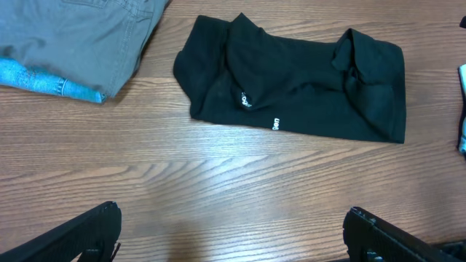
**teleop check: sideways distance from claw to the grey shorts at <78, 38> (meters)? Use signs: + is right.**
-0.234

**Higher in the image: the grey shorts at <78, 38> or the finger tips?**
the grey shorts at <78, 38>

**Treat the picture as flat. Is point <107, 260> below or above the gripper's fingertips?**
below

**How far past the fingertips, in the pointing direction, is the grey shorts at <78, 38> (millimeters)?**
306

